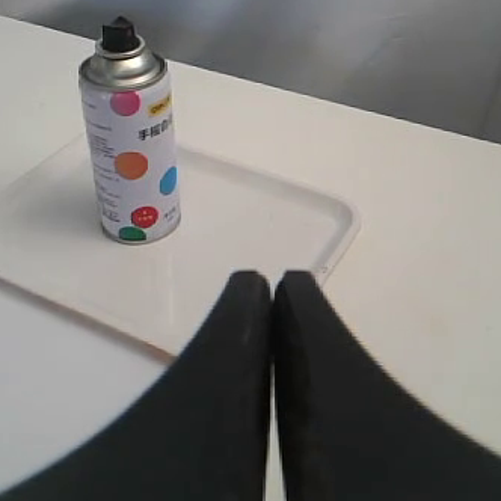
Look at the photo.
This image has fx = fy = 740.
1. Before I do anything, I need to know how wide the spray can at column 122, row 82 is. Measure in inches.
about 2.2 inches
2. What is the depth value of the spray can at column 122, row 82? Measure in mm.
about 460 millimeters
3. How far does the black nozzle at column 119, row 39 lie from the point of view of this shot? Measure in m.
about 0.465 meters
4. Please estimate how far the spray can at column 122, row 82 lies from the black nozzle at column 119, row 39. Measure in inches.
about 1.1 inches
